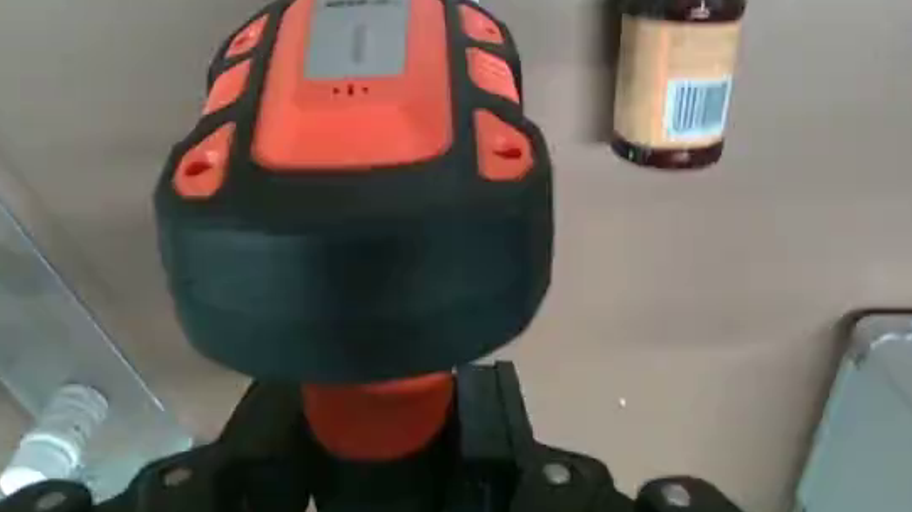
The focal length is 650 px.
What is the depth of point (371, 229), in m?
0.074
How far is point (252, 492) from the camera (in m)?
0.110
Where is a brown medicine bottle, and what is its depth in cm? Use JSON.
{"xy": [681, 0], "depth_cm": 23.0}
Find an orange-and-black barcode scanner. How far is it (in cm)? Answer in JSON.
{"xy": [354, 194], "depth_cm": 7.8}
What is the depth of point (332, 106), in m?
0.092
